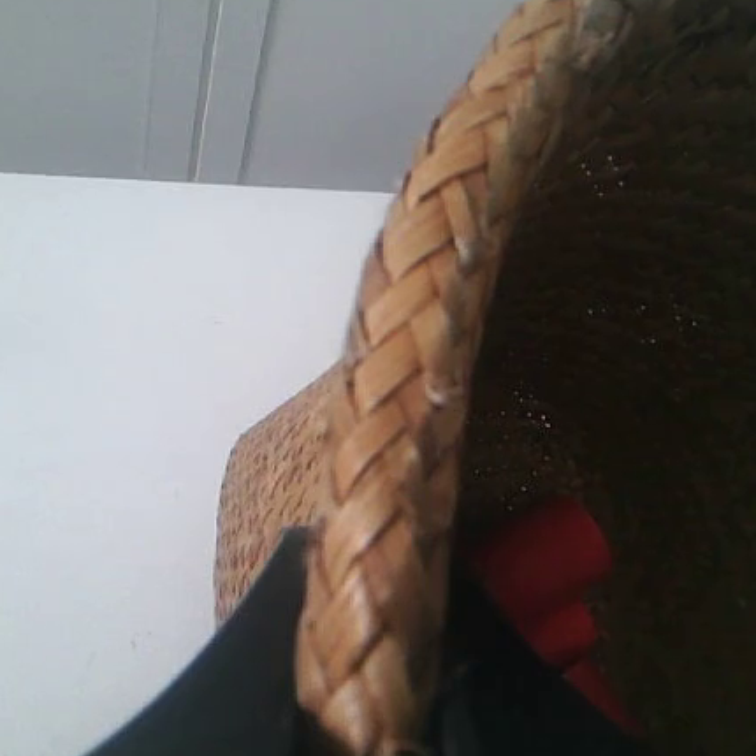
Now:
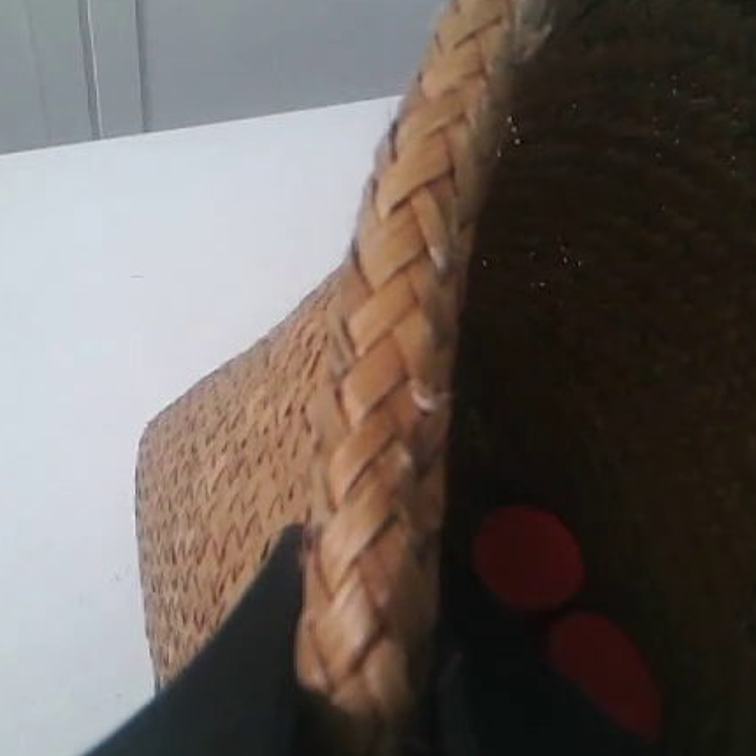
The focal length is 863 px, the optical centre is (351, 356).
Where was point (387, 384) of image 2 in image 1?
moved
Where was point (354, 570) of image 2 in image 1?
moved
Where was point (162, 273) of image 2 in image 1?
[238, 323]
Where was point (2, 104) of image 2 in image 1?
[108, 133]
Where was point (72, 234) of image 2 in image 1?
[156, 266]
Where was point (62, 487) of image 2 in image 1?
[92, 526]
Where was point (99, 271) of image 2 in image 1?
[175, 308]
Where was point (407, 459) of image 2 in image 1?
moved
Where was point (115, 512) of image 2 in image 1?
[142, 564]
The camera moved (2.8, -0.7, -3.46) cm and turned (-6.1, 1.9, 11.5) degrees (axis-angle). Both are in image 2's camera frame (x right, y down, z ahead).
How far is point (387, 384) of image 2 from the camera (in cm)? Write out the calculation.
Same point in image 1: it moved, so can't triangulate
Depth ≈ 8.0 cm
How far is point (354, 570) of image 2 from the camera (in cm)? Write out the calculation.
Same point in image 1: it moved, so can't triangulate
Depth ≈ 7.4 cm
